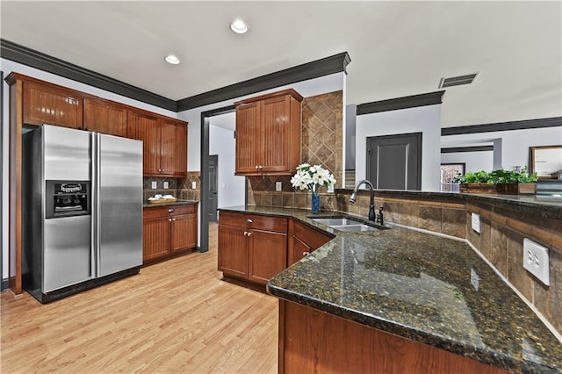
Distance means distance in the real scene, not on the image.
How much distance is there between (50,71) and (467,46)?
4734 millimetres

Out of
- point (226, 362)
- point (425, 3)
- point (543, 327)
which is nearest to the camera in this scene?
point (543, 327)

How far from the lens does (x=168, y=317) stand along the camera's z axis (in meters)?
2.10

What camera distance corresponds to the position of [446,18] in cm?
204

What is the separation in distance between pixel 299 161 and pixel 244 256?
134 centimetres

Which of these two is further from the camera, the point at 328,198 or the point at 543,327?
the point at 328,198

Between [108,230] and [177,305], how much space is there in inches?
50.6

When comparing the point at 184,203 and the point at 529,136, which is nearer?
the point at 184,203

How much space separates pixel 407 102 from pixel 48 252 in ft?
16.6

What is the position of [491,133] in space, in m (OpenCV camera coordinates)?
(4.67, -1.20, 5.15)

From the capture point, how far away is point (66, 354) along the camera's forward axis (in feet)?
5.35

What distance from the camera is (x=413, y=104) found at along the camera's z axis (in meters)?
3.79

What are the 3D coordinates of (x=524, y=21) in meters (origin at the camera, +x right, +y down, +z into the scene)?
(2.14, -1.46, 2.04)

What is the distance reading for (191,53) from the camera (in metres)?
2.67

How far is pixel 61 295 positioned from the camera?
2396 millimetres

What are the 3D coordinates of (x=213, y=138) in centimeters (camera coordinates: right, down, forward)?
(-192, -139, 661)

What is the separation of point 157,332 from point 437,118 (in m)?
4.53

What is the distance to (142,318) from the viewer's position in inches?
81.7

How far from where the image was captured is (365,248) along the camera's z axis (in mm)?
1146

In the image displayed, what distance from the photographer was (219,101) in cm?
372

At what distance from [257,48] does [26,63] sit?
8.59ft

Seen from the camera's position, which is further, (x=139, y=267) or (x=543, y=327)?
(x=139, y=267)

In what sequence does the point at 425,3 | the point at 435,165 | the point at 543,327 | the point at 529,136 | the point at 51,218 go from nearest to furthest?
1. the point at 543,327
2. the point at 425,3
3. the point at 51,218
4. the point at 435,165
5. the point at 529,136
